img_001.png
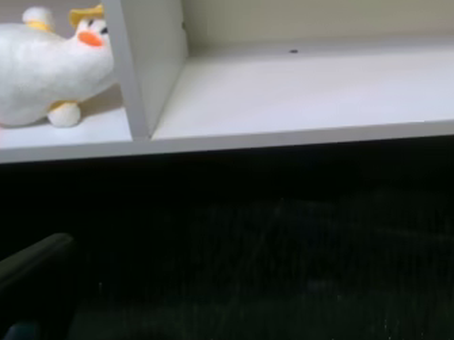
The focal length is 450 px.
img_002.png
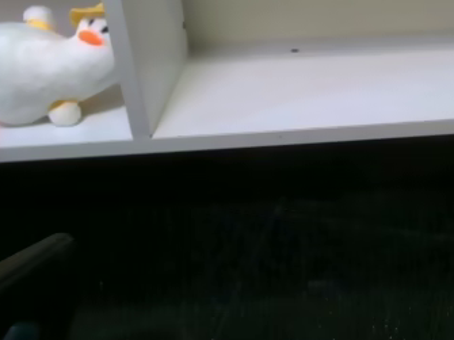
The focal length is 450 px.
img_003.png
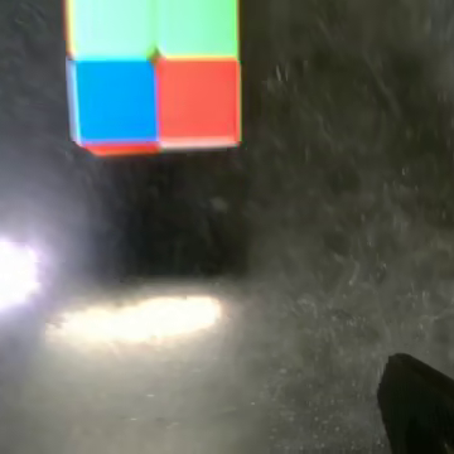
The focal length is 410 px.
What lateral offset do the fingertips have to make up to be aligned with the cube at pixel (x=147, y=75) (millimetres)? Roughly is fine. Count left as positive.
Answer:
+12
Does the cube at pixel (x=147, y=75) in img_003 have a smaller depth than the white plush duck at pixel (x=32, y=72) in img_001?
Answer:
yes
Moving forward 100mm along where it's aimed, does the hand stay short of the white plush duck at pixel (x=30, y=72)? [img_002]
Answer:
yes
